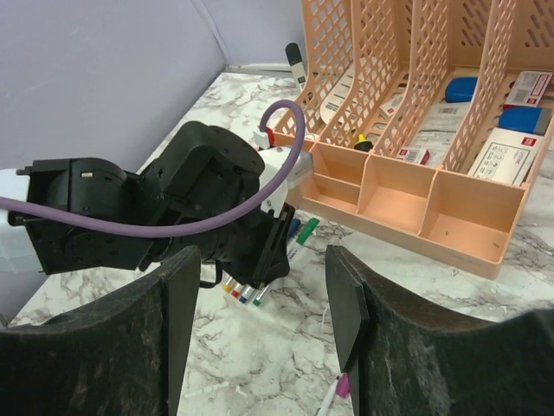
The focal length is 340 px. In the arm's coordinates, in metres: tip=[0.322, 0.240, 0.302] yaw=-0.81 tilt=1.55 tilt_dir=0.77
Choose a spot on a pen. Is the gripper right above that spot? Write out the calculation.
Pen: at (327, 400)
Where the gripper would land: (370, 381)
Offset right in the image ≈ -0.048 m
Offset up in the image ≈ -0.014 m
Image right, in the arm's axes = (cos(yaw), sin(yaw)) = (cos(-0.81), sin(-0.81)) = (0.689, -0.724)
Image up, in the arm's axes = (-sin(yaw), cos(yaw)) = (0.724, 0.689)
Move = offset right × image right + offset up × image up = -0.048 × (0.689, -0.724) + (-0.014) × (0.724, 0.689) = (-0.043, 0.025) m
Target = tip + move = (0.322, 0.240) + (-0.043, 0.025) = (0.279, 0.265) m
Distance to move = √((-0.043)² + 0.025²) = 0.050 m
Lined up (within 0.02 m)? 0.050 ≥ 0.02, so no
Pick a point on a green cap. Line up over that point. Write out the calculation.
Green cap: at (310, 225)
Where the gripper would land: (370, 381)
Offset right in the image ≈ -0.045 m
Offset up in the image ≈ 0.200 m
Image right, in the arm's axes = (cos(yaw), sin(yaw)) = (cos(-0.81), sin(-0.81)) = (0.689, -0.724)
Image up, in the arm's axes = (-sin(yaw), cos(yaw)) = (0.724, 0.689)
Move = offset right × image right + offset up × image up = -0.045 × (0.689, -0.724) + 0.200 × (0.724, 0.689) = (0.114, 0.170) m
Target = tip + move = (0.322, 0.240) + (0.114, 0.170) = (0.436, 0.410) m
Distance to move = √(0.114² + 0.170²) = 0.205 m
Already lined up (within 0.02 m)? 0.205 ≥ 0.02, so no
